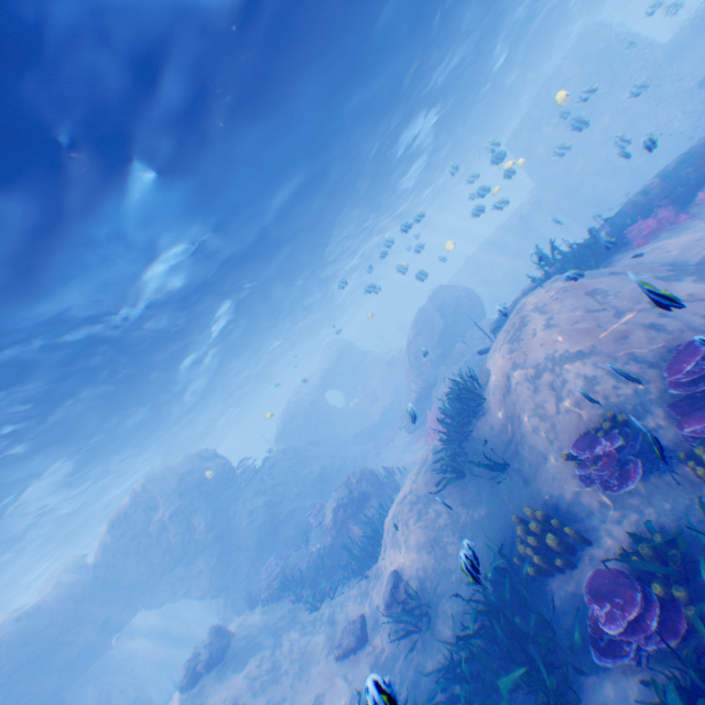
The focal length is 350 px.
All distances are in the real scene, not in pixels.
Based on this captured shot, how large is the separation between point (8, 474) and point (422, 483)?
16163 millimetres

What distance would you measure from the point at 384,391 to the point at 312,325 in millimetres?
11350

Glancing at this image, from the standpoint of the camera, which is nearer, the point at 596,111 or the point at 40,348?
the point at 40,348

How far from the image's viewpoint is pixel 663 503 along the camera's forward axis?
5.74m

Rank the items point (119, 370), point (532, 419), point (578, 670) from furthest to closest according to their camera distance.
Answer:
point (119, 370)
point (532, 419)
point (578, 670)

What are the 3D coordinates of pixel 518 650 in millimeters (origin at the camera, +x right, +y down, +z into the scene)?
(2928, 5263, 6227)

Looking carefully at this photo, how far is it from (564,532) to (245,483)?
61.8 feet

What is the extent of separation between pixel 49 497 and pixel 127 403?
734cm

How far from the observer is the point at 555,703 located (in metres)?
5.14

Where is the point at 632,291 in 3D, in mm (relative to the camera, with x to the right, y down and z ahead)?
(5890, -1285, 7406)

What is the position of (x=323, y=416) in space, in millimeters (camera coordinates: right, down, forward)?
(-2640, 5827, 31875)

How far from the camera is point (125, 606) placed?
1788cm

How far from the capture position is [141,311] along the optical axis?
12.6 metres

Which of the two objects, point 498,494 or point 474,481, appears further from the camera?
point 474,481

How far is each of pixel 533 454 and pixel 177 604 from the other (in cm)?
3230

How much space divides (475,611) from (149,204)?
469 inches

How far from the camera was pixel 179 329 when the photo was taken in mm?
15812

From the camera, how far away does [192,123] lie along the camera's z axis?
850cm

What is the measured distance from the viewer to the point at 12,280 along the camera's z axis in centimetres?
801

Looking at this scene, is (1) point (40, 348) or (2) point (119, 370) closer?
(1) point (40, 348)

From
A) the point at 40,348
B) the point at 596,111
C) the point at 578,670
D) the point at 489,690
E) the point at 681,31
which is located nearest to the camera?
the point at 578,670

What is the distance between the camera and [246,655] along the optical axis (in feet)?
38.0

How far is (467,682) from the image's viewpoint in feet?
21.3
